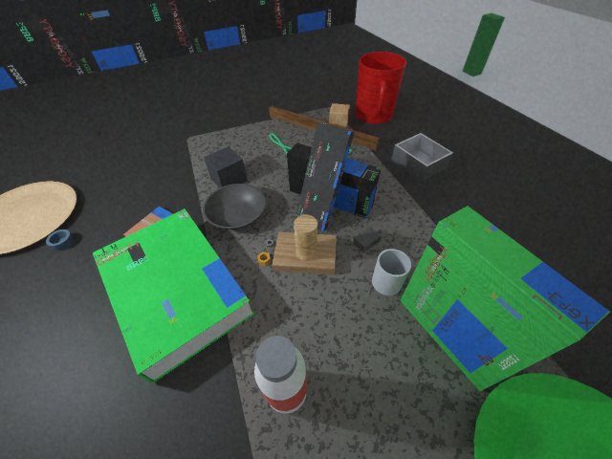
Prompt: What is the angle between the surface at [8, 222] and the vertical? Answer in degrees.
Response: Approximately 90°

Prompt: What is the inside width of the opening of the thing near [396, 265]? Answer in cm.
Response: Approximately 3.4cm

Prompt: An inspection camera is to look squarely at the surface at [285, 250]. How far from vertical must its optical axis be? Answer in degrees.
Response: Approximately 0°

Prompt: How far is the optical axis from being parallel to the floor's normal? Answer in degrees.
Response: Approximately 40°

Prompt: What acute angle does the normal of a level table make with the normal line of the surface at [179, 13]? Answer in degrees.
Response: Approximately 90°

